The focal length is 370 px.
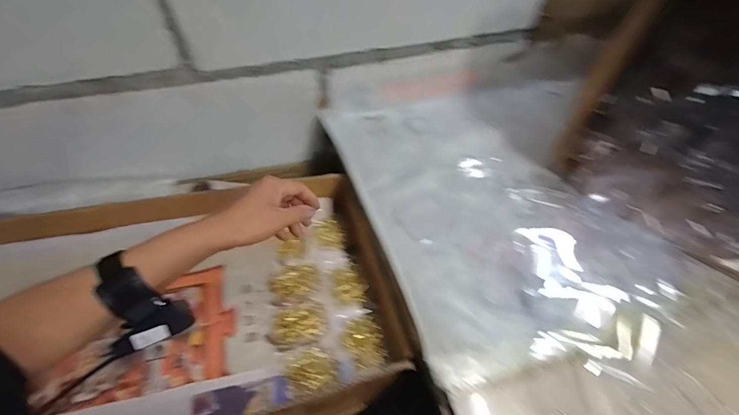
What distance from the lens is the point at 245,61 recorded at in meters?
0.57

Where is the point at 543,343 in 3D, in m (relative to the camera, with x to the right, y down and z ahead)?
(0.192, 0.151, 0.414)

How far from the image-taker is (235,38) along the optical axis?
0.54m

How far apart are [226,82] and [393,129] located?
0.926 ft

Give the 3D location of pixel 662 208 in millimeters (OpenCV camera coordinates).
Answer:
(415, 1, 530)

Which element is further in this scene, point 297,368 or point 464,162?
point 464,162

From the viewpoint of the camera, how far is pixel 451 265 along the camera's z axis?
492 mm

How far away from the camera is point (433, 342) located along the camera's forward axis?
16.70 inches

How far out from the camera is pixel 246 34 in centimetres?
54.0

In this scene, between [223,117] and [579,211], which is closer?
[579,211]

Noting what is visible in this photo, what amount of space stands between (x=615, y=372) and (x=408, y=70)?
529 millimetres

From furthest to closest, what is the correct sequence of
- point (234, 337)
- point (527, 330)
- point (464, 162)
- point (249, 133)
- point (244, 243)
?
point (249, 133) > point (464, 162) > point (234, 337) > point (527, 330) > point (244, 243)

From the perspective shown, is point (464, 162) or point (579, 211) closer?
point (579, 211)

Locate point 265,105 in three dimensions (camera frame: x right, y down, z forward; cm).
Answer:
(-17.6, -17.4, 63.4)

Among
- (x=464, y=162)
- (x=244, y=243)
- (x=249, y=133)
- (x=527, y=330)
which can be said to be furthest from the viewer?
(x=249, y=133)

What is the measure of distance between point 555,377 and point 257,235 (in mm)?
351

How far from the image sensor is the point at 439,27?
0.62 meters

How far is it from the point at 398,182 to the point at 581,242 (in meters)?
0.27

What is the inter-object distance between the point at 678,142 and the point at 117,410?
31.44 inches

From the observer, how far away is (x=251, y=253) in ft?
1.87

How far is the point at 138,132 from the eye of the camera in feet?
1.99

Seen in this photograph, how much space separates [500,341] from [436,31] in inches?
19.30

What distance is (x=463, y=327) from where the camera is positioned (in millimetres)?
438
